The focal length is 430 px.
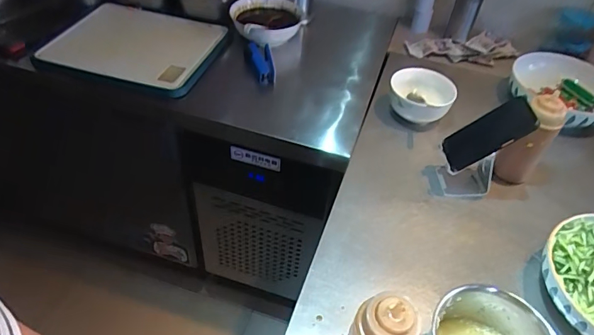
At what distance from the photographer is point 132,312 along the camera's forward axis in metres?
1.374

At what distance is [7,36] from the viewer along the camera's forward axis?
94.4 centimetres

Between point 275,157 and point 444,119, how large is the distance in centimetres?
36.0

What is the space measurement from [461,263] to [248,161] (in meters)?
0.464

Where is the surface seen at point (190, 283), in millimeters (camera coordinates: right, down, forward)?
(-347, 376, 1413)

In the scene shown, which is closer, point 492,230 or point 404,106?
point 492,230

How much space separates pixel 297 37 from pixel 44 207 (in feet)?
2.936

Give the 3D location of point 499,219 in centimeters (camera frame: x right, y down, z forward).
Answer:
(34.5, 8.9, 74.1)

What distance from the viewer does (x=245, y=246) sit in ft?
3.748

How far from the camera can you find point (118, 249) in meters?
1.428

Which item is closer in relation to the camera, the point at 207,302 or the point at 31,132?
the point at 31,132

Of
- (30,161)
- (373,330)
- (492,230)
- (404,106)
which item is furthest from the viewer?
(30,161)

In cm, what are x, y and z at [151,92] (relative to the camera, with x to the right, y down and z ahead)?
(-29.3, -15.1, 87.8)

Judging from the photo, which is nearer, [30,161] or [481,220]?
[481,220]

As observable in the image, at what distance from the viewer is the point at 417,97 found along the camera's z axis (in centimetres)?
90.0

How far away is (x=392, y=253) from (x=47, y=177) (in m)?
0.964

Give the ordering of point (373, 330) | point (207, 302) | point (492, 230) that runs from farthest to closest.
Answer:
point (207, 302), point (492, 230), point (373, 330)

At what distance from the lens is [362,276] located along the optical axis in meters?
0.632

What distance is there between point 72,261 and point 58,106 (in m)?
0.613

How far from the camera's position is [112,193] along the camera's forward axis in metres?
1.163

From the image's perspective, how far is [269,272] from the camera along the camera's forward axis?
1.183 meters

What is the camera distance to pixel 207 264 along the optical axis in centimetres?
124.7

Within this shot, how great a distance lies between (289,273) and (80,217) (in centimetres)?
65.6
